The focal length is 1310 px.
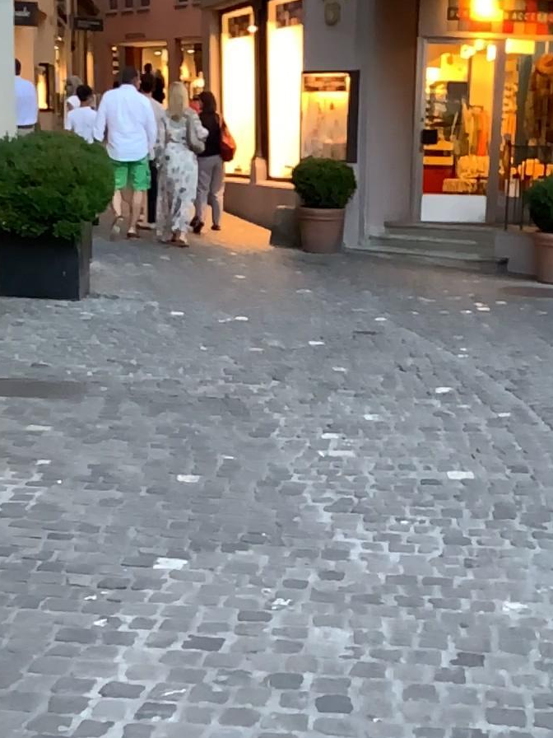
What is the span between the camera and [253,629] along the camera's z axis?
3.43 meters

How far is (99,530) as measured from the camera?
425 centimetres

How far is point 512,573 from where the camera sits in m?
3.97

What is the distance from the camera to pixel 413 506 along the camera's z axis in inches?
184

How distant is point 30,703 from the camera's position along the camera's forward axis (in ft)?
9.62
